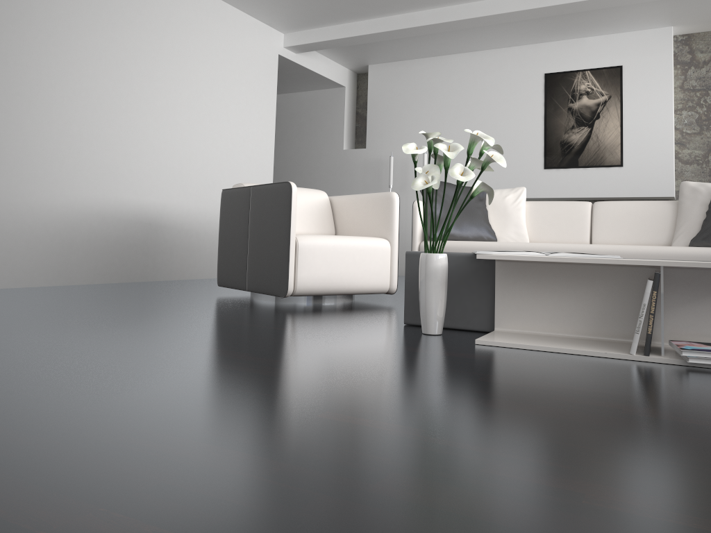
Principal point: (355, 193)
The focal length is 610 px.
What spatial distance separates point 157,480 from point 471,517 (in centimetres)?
43

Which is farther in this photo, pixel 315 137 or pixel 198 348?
pixel 315 137

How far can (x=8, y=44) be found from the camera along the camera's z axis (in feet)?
12.4

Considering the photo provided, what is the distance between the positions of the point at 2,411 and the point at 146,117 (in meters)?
3.84

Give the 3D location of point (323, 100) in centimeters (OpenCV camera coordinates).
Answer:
(-40, -116, 765)

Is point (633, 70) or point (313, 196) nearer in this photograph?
point (313, 196)

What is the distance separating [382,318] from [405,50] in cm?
452

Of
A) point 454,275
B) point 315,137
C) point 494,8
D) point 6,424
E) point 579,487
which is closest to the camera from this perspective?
point 579,487

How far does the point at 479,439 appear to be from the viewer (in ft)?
3.54

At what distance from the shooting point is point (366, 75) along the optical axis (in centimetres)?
771

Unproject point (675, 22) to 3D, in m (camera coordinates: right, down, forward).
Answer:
(2.99, -1.60, 5.72)

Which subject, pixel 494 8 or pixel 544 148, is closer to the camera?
pixel 494 8

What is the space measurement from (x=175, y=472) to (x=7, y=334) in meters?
1.48

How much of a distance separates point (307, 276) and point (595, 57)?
14.2 feet

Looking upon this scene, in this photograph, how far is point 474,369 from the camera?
1.70 m

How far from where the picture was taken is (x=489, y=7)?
5321 millimetres

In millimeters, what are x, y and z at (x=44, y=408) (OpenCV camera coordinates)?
(-605, 418, 1188)

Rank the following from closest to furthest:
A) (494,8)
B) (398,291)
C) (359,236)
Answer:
(359,236) → (398,291) → (494,8)

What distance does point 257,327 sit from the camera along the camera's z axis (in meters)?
2.41

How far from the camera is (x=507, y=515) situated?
0.78m

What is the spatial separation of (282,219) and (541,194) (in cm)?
380

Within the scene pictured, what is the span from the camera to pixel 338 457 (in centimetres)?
97

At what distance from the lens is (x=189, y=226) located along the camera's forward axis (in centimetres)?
513
